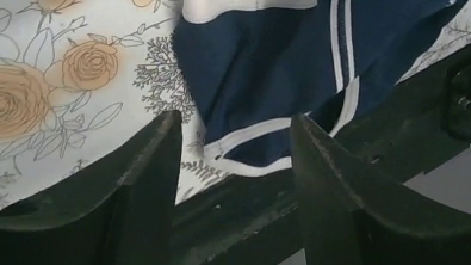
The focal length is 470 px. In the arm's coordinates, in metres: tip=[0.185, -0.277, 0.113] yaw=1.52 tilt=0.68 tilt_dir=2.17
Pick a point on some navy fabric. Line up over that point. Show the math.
Navy fabric: pixel (256, 67)
Spot straight below the gripper: (126, 23)
Error right in the image ≈ 0.061 m
Error up in the image ≈ -0.031 m
Image right, in the arm's axes = (cos(yaw), sin(yaw)) = (cos(1.52), sin(1.52)) = (0.051, 0.999)
Image up, in the arm's axes = (-sin(yaw), cos(yaw)) = (-0.999, 0.051)
Move = error right × image right + error up × image up = 0.061 × (0.051, 0.999) + (-0.031) × (-0.999, 0.051) = (0.034, 0.059) m
Goal = tip + move = (0.185, -0.277) + (0.034, 0.059) = (0.219, -0.218) m
Distance to move = √(0.034² + 0.059²) = 0.068 m
Lined up to begin with (within 0.02 m)? 0.068 ≥ 0.02, so no
